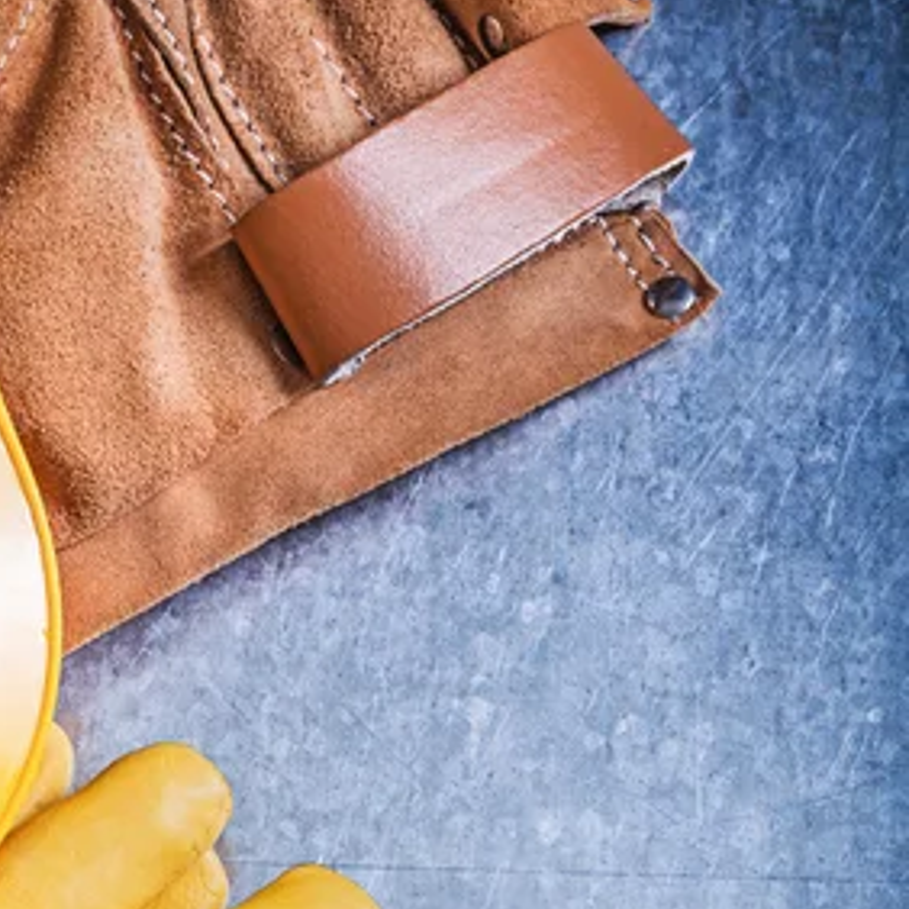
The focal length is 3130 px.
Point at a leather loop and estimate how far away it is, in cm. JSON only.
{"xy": [456, 195], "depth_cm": 63.8}
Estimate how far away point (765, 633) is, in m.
0.679
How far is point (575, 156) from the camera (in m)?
0.642
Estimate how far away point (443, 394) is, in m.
0.669
